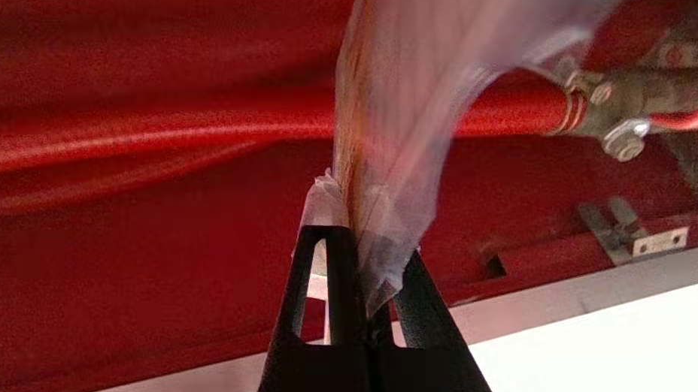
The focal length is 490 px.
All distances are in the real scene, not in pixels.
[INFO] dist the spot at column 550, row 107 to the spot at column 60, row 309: 0.26 meters
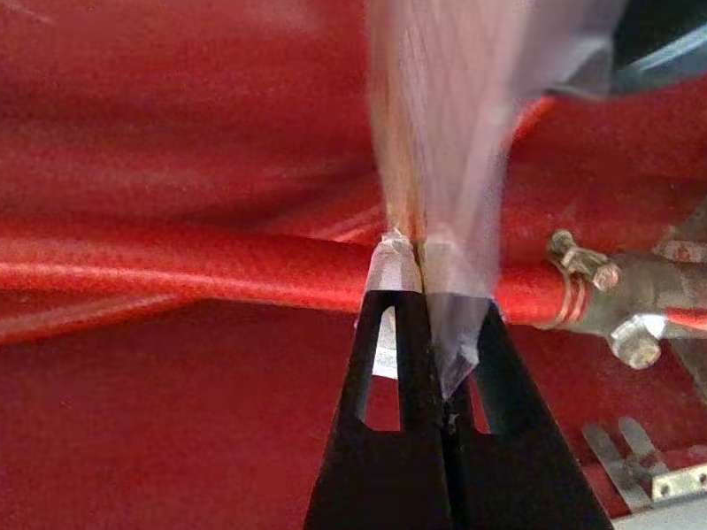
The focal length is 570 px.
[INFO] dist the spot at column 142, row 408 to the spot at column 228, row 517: 0.06 meters
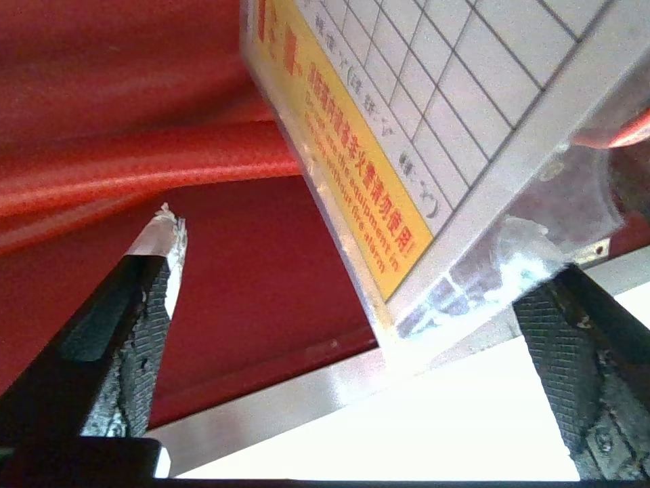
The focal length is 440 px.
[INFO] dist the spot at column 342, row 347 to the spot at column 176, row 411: 0.09 meters
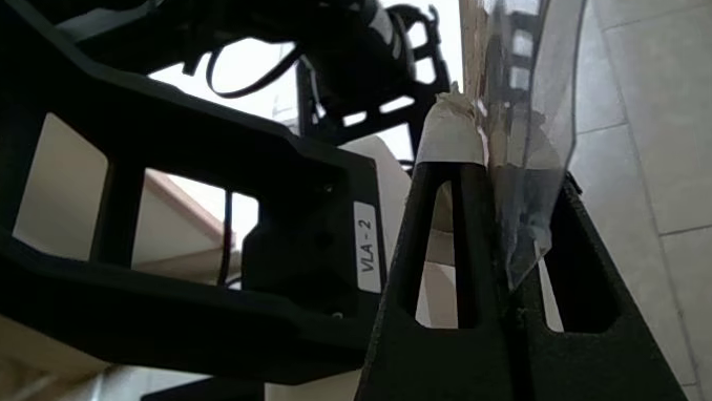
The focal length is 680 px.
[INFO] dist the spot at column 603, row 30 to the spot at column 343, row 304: 1.63 meters
